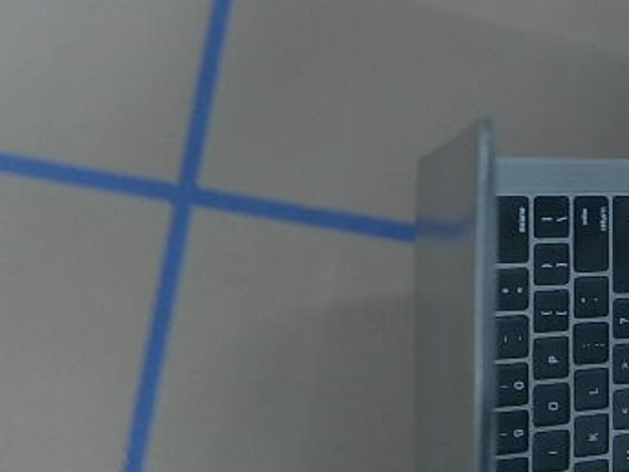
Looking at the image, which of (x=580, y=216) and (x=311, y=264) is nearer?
(x=580, y=216)

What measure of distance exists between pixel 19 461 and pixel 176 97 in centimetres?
19.8

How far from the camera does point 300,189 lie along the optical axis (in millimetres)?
440

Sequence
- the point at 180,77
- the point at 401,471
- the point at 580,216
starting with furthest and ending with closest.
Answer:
the point at 180,77 > the point at 401,471 > the point at 580,216

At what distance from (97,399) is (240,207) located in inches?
4.66

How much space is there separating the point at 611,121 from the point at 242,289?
21.1 cm

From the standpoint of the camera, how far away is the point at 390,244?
0.43m

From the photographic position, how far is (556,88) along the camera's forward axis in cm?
43.5

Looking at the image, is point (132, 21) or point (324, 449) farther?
point (132, 21)

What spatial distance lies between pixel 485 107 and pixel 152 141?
0.570ft

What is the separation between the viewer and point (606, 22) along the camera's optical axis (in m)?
0.44

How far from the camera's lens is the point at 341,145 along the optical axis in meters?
0.44

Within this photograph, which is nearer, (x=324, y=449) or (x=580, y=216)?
(x=580, y=216)

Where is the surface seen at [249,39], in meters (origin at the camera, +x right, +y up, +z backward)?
(-0.034, 0.104, -0.449)

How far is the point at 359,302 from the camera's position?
434mm

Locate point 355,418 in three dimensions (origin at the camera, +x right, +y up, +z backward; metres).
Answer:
(0.021, -0.091, -0.429)

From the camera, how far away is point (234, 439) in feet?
1.43

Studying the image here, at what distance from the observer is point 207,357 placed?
0.44 meters

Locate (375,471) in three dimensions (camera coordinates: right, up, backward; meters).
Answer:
(0.031, -0.117, -0.426)

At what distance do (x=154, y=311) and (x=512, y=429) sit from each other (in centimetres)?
19.1

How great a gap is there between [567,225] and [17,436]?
28.9 centimetres

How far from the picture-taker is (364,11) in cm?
44.5

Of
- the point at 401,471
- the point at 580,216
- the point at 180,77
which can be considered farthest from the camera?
the point at 180,77
